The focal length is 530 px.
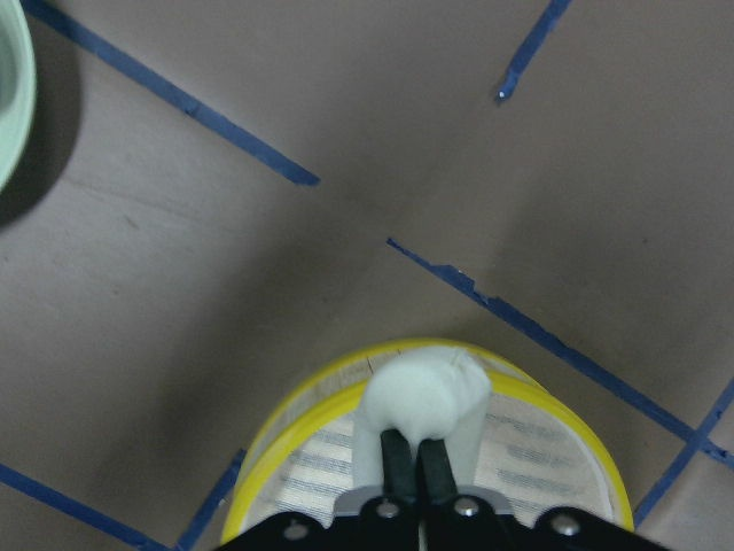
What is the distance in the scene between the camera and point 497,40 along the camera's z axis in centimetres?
30.2

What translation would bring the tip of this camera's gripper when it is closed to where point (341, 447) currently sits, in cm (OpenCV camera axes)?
(-2.8, 3.2, 12.2)

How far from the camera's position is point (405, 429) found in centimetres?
16.0

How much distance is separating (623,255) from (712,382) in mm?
109

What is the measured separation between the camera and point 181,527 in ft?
1.060

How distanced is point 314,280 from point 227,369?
0.073m

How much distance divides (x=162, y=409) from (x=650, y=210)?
1.041ft

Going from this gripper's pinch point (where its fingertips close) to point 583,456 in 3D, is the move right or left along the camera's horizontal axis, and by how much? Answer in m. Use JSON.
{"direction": "right", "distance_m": 0.098}

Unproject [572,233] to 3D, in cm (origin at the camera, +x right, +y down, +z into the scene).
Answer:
(12.3, -2.7, 32.3)

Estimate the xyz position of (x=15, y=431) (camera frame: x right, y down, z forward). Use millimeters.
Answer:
(-204, 88, 305)

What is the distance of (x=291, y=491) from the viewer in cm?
28.1

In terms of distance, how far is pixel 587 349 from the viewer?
33.5cm

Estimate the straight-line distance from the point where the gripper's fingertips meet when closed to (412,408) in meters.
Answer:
0.018

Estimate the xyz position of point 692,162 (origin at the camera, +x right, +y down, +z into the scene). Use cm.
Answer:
(19.7, -7.0, 32.5)

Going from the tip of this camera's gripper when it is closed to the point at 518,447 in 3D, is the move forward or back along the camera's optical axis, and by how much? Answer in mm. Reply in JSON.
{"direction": "forward", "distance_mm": 131}

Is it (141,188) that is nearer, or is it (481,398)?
(481,398)

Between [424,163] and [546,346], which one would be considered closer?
[424,163]

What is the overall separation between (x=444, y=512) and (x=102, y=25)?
29.3 cm

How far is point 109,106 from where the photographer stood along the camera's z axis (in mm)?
286

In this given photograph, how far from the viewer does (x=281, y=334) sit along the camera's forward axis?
1.027 feet

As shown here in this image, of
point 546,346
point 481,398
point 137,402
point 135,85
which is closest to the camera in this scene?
point 481,398

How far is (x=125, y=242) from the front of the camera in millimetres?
296

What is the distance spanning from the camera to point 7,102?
10.51 inches

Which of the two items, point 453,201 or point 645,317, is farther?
point 645,317

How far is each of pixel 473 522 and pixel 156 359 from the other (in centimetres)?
24.5

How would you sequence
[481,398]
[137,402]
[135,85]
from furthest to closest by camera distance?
[137,402]
[135,85]
[481,398]

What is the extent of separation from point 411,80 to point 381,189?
0.207ft
